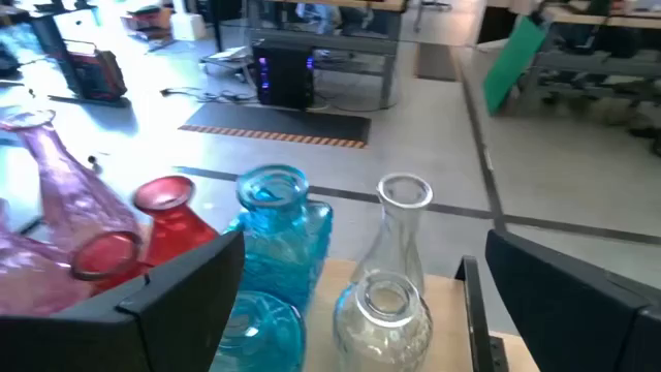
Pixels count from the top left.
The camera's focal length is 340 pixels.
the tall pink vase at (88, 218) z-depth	27.9 cm
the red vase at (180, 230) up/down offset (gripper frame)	6.5 cm down
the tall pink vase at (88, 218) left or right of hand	left
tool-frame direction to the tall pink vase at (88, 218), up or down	down
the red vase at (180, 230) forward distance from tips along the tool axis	12.7 cm
